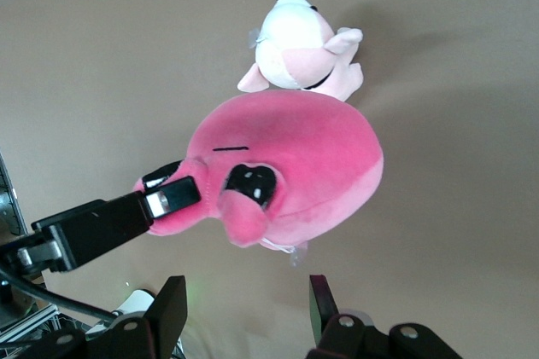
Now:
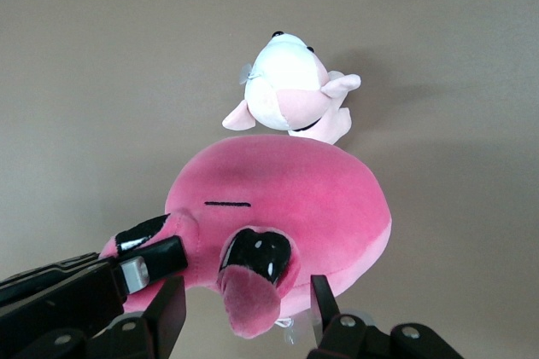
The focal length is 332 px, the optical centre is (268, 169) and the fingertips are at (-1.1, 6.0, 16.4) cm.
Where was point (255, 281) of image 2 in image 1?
[243, 201]
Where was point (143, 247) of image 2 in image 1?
[164, 185]
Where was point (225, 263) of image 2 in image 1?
[222, 190]
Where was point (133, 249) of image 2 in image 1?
[156, 186]
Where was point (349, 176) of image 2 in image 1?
[337, 120]
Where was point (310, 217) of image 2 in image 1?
[298, 155]
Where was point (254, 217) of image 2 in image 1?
[251, 157]
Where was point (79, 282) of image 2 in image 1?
[115, 203]
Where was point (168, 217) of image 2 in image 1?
[182, 161]
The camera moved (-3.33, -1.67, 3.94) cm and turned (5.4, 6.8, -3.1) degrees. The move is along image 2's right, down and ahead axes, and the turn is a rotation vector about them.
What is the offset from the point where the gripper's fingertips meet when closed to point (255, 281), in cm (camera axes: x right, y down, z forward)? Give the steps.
In image 1: (243, 201)
Lens distortion: small
With the camera's turn undone = (243, 201) rotated by (-5.4, -6.8, 3.1) degrees = (200, 231)
Disparity in x = 200 − 255 = -55 px
Pixels from centre = 200 − 268 = -68 px
Depth = (focal length × move right − pixels from centre × move ahead) ÷ disparity = (332 × (-3.33) − (-68) × 3.94) ÷ (-55) = (-1105.56 − (-267.92)) ÷ (-55) = -837.64 ÷ (-55) = 15.2 cm
Right of the camera = (x − centre x) × depth ÷ focal length = (255 − 268) × 15.2 ÷ 332 = -0.6 cm
Down from the camera = (y − centre y) × depth ÷ focal length = (281 − 169) × 15.2 ÷ 332 = 5.1 cm
Offset = (right, down, depth) − fingertips = (-0.6, 5.1, 15.2) − (-1.1, 6.0, 16.4) = (0.5, -0.9, -1.2) cm
If I closed now, would that point be between the fingertips? yes
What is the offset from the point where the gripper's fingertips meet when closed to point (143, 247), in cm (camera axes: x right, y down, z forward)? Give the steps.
In image 1: (164, 185)
Lens distortion: small
With the camera's turn undone = (164, 185) rotated by (-5.4, -6.8, 3.1) degrees = (116, 211)
Disparity in y = 211 − 247 = -36 px
Pixels from centre = 211 − 169 = 42 px
Depth = (focal length × move down − pixels from centre × move ahead) ÷ disparity = (332 × (-1.67) − 42 × 3.94) ÷ (-36) = (-554.44 − 165.48) ÷ (-36) = -719.92 ÷ (-36) = 20.0 cm
Right of the camera = (x − centre x) × depth ÷ focal length = (143 − 268) × 20.0 ÷ 332 = -7.5 cm
Down from the camera = (y − centre y) × depth ÷ focal length = (247 − 169) × 20.0 ÷ 332 = 4.7 cm
Offset = (right, down, depth) − fingertips = (-7.5, 4.7, 20.0) − (-1.1, 6.0, 16.4) = (-6.4, -1.3, 3.6) cm
If I closed now, would that point be between the fingertips? no
